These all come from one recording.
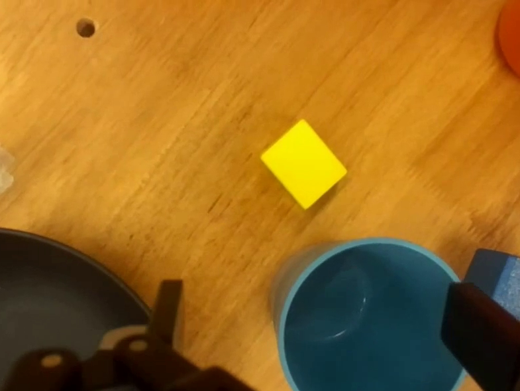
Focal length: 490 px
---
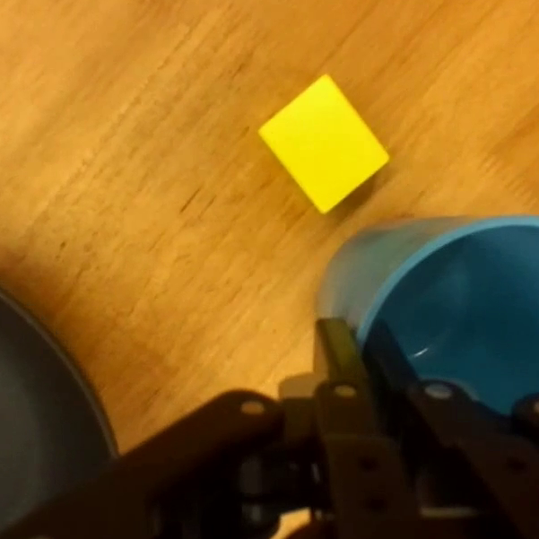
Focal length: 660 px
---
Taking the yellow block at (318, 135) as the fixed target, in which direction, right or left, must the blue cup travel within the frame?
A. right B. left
B
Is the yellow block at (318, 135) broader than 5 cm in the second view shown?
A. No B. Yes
A
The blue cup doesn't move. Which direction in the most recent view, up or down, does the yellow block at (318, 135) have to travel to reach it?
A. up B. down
B
